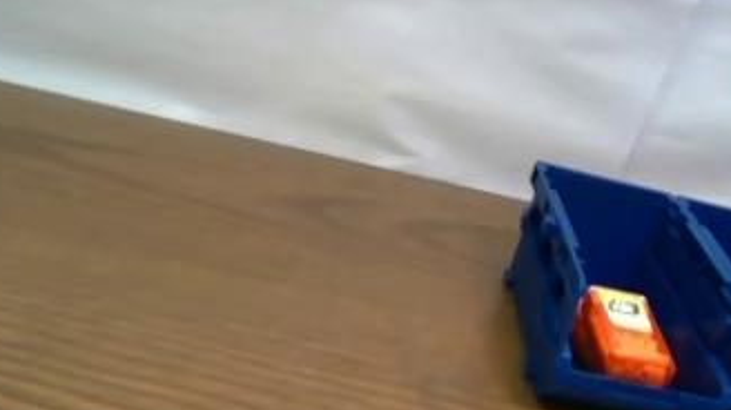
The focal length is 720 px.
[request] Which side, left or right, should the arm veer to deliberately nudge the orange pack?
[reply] right
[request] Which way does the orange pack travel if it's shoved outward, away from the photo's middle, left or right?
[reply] right
